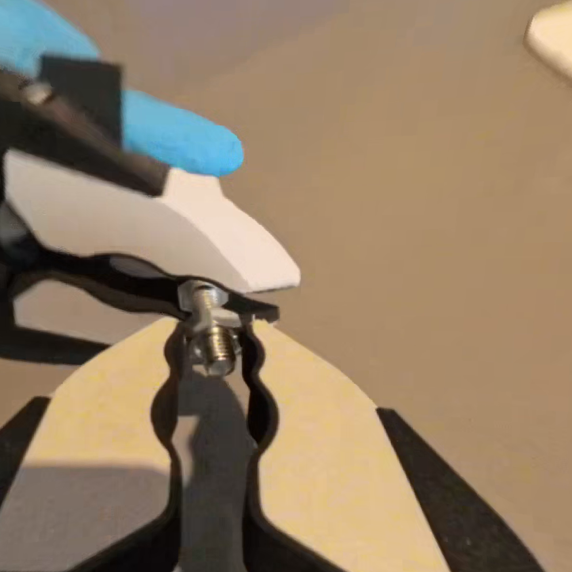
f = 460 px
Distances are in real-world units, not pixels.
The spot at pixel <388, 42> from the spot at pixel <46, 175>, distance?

29.4 centimeters.

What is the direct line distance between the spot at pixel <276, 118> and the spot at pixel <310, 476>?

24.6 centimeters.

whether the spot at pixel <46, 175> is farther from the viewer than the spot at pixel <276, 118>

No.

